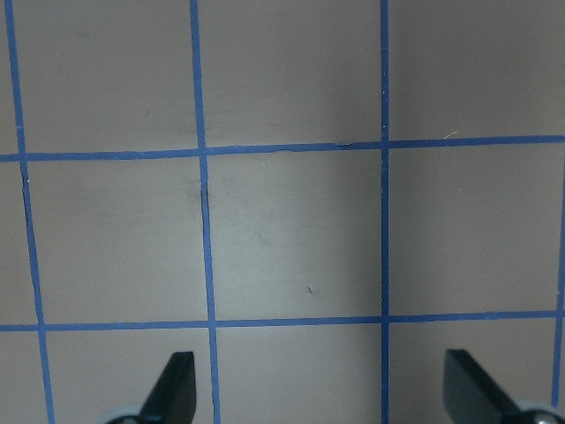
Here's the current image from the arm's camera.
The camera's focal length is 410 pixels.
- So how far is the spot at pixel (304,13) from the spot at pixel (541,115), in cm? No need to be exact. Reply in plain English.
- The direct distance between the spot at pixel (304,13) and the spot at pixel (541,115) works out to 33 cm.
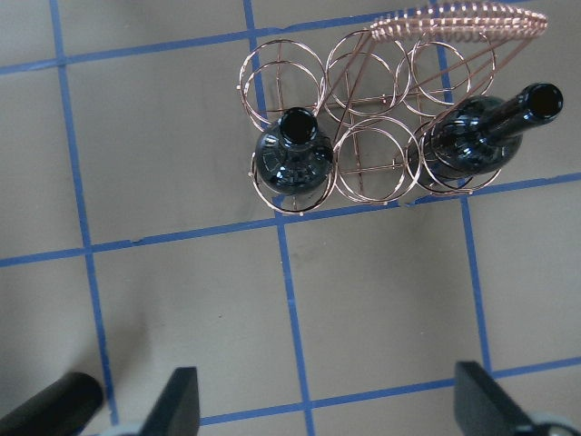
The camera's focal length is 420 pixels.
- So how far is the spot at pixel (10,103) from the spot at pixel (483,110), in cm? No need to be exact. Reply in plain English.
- The direct distance between the spot at pixel (10,103) and the spot at pixel (483,110) works out to 55 cm.
